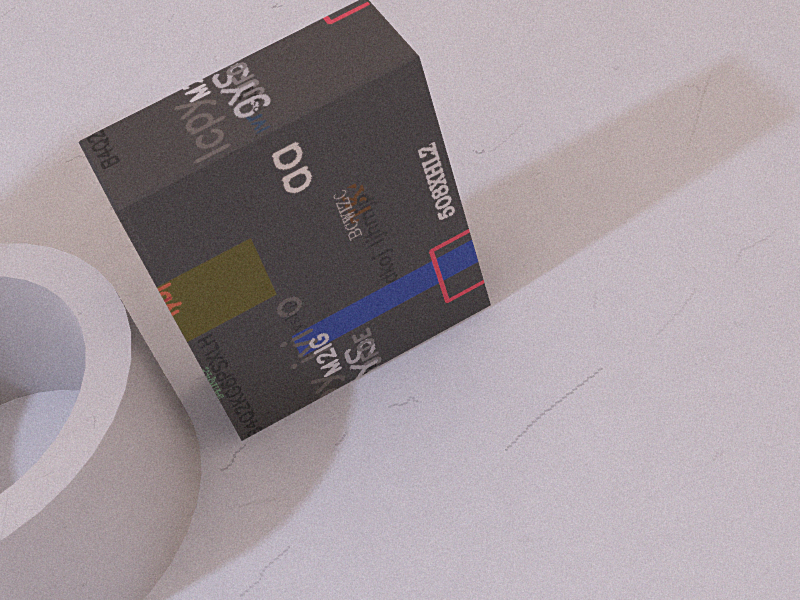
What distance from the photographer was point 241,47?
46.9cm

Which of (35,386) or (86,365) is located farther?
(35,386)

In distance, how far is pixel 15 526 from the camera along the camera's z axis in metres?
0.30

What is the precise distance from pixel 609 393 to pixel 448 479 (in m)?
0.04

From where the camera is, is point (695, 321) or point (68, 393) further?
point (68, 393)

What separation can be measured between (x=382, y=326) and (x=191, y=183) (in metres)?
0.07

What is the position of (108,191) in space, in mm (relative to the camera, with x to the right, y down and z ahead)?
(-62, -23, 299)

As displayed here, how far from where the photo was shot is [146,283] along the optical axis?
1.330 ft

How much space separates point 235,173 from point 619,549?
0.392ft

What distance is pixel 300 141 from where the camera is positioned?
30.6 cm

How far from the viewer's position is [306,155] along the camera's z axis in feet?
1.01

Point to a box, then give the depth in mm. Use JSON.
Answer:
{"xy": [297, 214], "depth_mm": 319}

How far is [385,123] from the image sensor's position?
12.33 inches

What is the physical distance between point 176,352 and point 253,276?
69 mm

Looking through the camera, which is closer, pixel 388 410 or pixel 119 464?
pixel 119 464

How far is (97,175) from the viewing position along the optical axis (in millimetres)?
304

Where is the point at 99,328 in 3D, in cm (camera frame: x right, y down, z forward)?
(-7.1, 0.7, 32.9)

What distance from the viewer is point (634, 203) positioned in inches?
15.00
